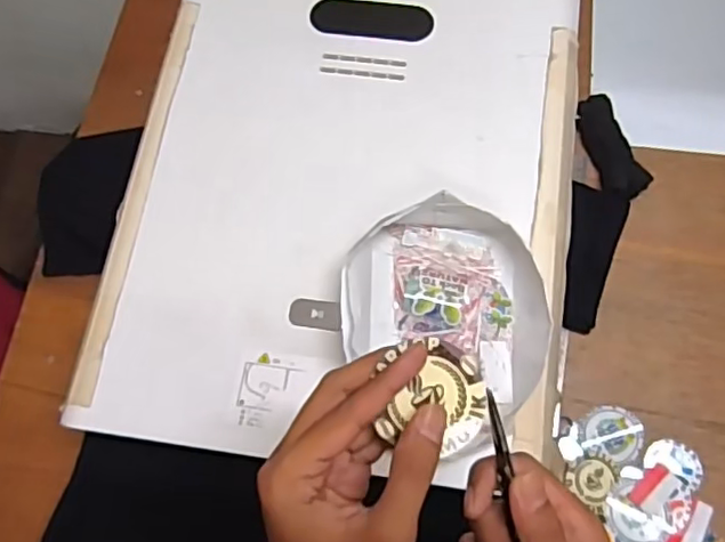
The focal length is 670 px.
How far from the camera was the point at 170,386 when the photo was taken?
567mm

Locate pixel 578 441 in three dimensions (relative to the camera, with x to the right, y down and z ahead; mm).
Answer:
(221, 172, 688)

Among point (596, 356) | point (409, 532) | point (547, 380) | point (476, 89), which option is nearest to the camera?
point (409, 532)

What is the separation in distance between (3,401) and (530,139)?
60.3 centimetres

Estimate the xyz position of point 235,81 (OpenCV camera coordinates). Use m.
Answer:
(-0.123, -0.186, 0.648)

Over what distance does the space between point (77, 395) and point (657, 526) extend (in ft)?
1.81

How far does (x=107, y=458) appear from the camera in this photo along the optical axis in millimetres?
616

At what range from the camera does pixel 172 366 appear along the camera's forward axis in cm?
57.2

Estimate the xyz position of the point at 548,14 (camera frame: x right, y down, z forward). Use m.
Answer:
(0.184, -0.254, 0.643)

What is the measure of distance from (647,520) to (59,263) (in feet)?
2.25

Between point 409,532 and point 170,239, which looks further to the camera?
point 170,239

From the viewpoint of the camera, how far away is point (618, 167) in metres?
0.75

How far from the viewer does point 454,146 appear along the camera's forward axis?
611mm

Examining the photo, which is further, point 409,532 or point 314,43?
point 314,43

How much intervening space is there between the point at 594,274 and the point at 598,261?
16 mm

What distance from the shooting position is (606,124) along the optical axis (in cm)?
77.4

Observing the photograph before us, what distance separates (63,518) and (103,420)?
137 millimetres

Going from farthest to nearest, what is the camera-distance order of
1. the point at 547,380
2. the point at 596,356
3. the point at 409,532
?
1. the point at 596,356
2. the point at 547,380
3. the point at 409,532

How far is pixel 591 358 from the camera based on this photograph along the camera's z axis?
0.71m

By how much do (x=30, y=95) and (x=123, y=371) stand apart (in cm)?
144.2

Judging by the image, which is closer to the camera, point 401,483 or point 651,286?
point 401,483

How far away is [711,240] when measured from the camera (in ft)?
2.40

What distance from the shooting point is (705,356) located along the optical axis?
70.5 cm
